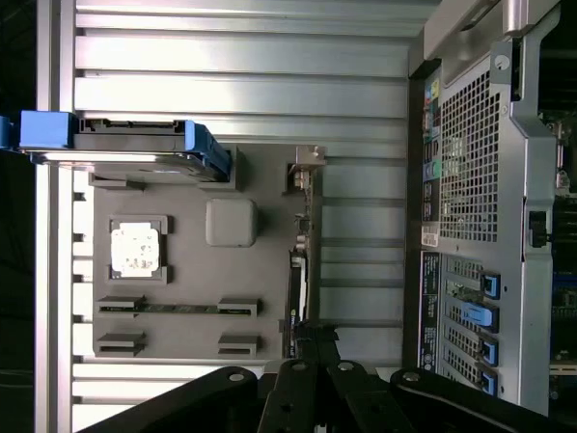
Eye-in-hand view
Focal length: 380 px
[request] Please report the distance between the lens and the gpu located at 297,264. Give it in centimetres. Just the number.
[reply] 29.3
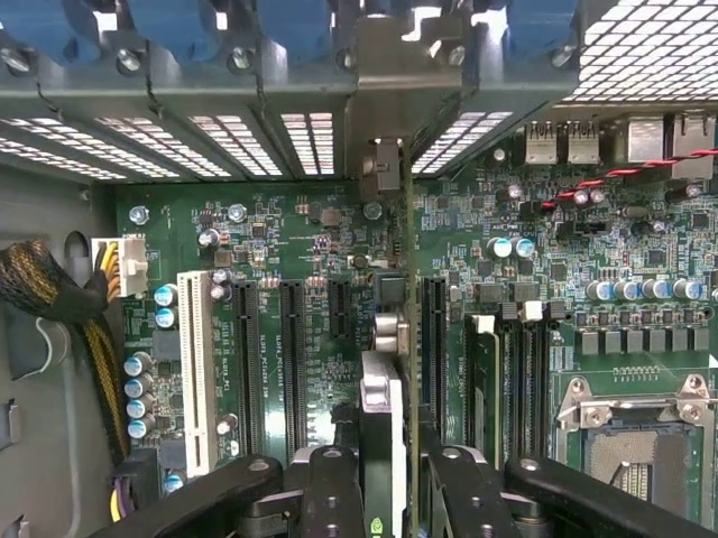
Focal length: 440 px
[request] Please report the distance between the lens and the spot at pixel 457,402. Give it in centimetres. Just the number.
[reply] 19.9
